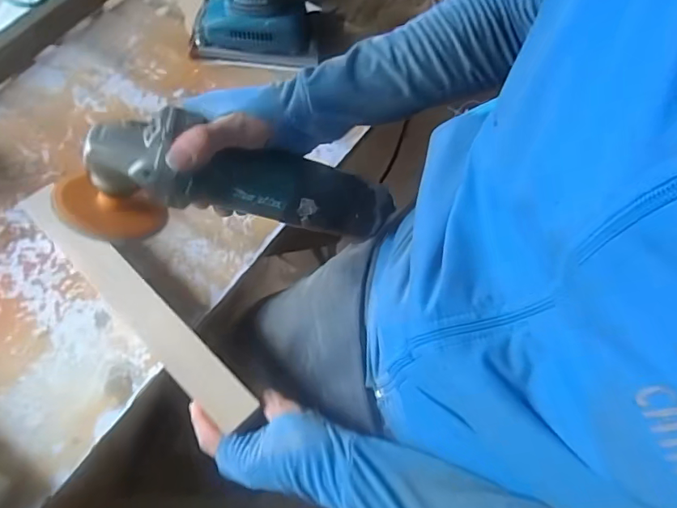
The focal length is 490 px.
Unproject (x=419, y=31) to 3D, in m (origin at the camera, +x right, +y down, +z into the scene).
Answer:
(0.071, -0.195, 0.425)

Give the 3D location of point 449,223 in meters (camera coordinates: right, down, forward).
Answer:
(0.080, -0.022, 0.353)

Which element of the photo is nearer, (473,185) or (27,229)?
(473,185)

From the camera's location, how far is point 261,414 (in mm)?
438

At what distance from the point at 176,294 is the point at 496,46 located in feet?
1.32

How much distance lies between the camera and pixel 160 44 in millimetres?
701

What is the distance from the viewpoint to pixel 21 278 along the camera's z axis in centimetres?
53.7

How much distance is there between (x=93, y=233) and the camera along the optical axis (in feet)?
1.35

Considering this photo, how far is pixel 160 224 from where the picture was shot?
0.44 meters

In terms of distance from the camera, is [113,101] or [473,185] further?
[113,101]

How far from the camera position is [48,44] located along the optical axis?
70.0cm

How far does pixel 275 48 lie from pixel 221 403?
1.580ft

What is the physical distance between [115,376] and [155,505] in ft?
2.42

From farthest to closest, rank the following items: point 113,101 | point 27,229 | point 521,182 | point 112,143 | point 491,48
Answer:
point 113,101, point 27,229, point 491,48, point 112,143, point 521,182

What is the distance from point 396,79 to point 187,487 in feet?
3.42

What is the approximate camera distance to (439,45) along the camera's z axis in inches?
16.58

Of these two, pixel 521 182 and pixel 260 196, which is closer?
pixel 521 182

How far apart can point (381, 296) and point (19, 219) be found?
443mm

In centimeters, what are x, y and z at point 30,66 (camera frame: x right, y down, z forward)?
(-42.5, -25.8, 66.9)

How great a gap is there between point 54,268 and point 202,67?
0.34m

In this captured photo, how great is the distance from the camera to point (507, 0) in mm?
404

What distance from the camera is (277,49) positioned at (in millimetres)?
675

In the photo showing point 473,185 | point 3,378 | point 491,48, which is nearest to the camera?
point 473,185
